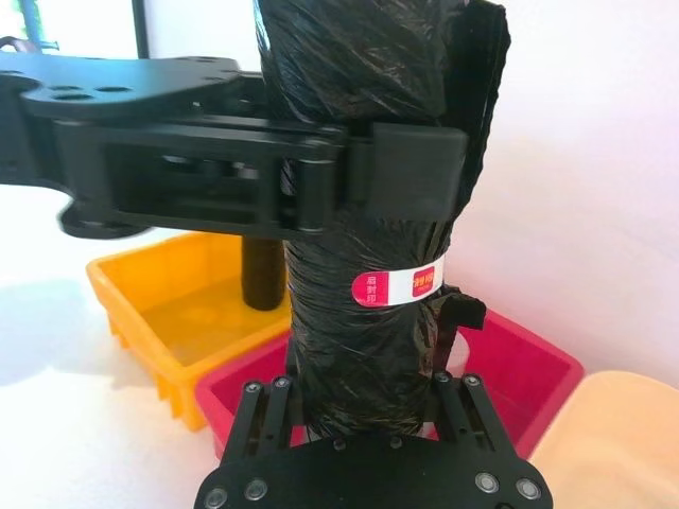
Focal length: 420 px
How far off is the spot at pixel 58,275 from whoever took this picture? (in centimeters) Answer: 45.4 centimeters.
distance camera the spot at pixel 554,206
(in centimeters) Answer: 35.5 centimeters.
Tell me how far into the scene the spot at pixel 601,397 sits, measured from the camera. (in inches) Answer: 12.5 inches.
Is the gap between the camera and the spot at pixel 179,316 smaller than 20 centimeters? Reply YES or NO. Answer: NO.
